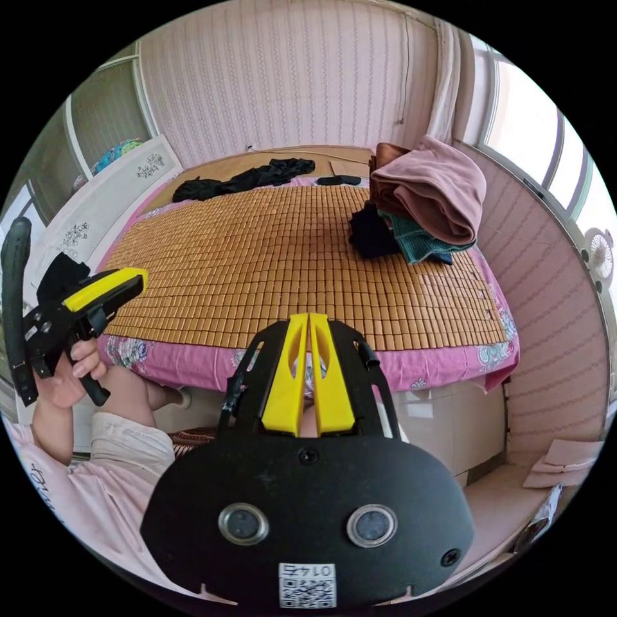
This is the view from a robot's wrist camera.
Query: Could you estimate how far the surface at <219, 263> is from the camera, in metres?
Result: Maybe 0.591 metres.
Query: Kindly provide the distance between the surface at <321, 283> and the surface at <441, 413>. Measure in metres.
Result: About 0.987 metres, straight-line.
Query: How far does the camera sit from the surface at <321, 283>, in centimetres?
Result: It's about 52.8 centimetres away.
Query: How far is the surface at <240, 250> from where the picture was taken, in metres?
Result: Somewhere near 0.615 metres.
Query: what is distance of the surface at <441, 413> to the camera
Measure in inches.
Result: It's roughly 30.1 inches from the lens.
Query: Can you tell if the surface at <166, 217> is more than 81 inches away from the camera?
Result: No.
